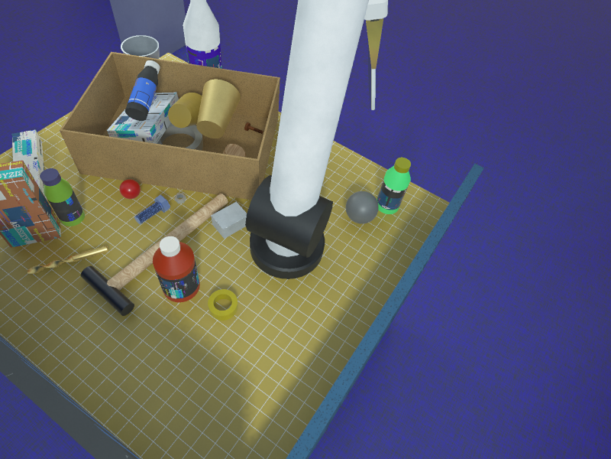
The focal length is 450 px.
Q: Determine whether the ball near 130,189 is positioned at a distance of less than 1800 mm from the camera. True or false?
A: True.
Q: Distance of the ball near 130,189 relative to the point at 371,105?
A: 523 mm.
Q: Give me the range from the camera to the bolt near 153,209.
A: 876 mm.
